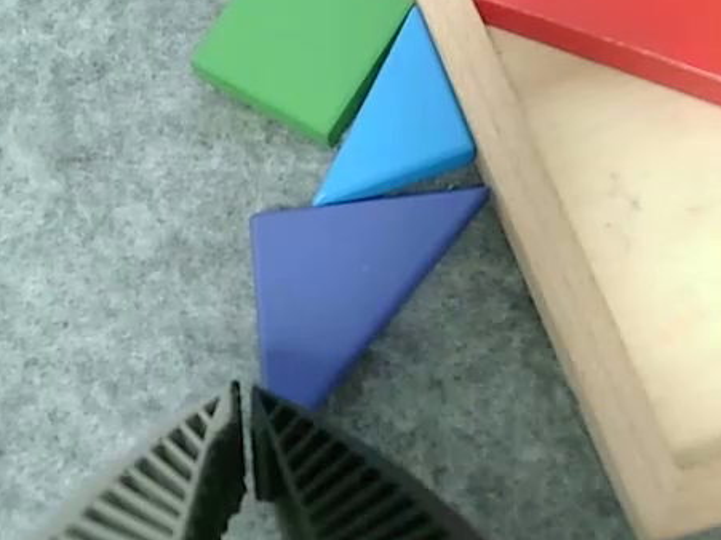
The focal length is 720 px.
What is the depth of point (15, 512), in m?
0.145
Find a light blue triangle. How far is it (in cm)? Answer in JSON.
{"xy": [406, 112], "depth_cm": 14.4}
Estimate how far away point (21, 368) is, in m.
0.152
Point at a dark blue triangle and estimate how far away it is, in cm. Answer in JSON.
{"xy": [334, 289], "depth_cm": 13.8}
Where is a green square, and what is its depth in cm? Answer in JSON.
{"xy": [302, 34], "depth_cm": 15.0}
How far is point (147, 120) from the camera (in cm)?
16.1
